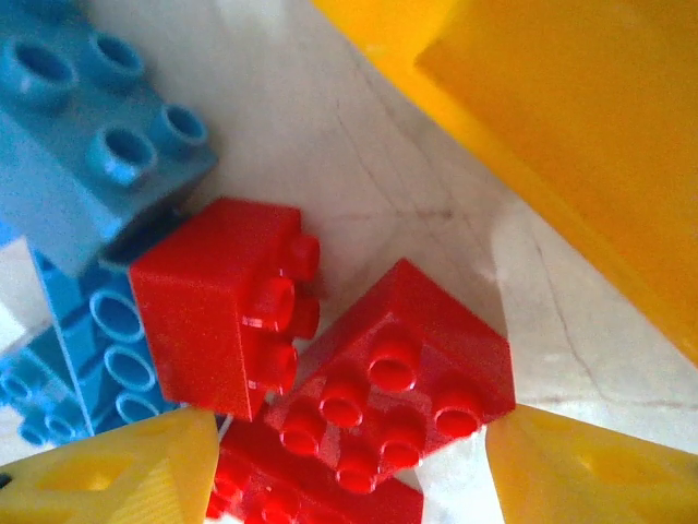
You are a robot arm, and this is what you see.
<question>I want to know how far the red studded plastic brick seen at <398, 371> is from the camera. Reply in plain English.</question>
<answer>I'd say 81 mm.</answer>
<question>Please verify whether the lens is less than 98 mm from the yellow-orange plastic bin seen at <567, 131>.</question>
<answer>Yes</answer>
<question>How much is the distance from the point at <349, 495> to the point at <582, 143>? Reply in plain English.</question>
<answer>Around 105 mm, point to point.</answer>
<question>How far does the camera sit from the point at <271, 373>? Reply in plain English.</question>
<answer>It's about 80 mm away.</answer>
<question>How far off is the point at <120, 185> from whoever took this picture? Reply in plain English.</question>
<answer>The camera is 66 mm from the point at <120, 185>.</answer>
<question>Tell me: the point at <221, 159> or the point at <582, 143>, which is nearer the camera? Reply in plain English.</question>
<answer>The closer one is the point at <582, 143>.</answer>
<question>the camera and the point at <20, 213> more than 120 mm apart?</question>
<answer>No</answer>
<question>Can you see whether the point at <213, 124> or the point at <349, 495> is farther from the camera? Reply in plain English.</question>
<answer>The point at <349, 495> is the farther one.</answer>
